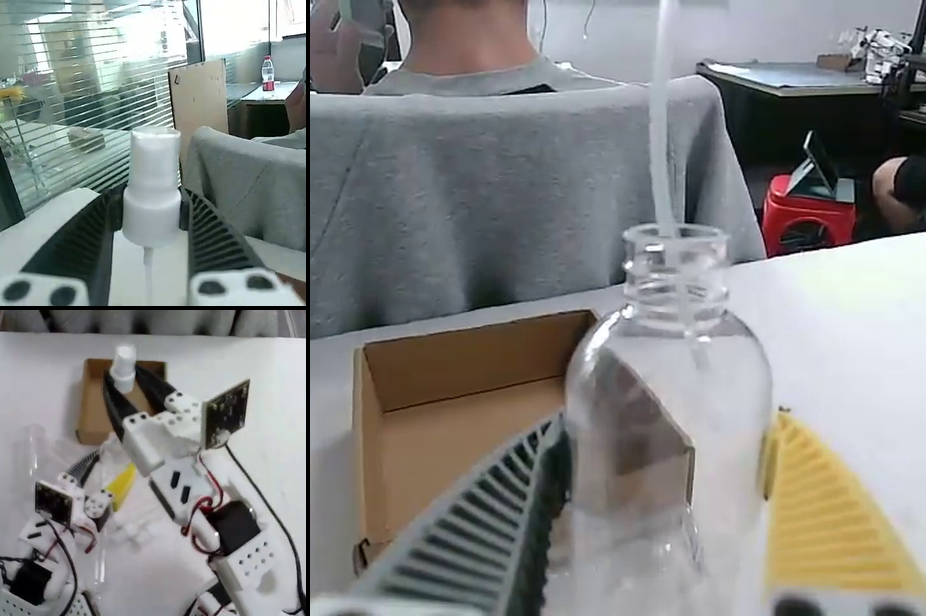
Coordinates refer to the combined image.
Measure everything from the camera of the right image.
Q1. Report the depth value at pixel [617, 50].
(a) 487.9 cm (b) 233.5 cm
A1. b

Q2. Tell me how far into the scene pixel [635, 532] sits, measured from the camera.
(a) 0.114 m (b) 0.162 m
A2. a

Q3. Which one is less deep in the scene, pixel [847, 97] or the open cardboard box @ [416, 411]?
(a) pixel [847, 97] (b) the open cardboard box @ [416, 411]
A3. b

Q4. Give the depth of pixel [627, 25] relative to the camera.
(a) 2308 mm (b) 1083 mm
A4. a

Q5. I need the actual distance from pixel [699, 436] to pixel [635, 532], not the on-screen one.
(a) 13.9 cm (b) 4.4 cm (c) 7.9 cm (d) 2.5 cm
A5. d

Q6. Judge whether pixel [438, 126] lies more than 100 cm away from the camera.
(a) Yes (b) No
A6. b

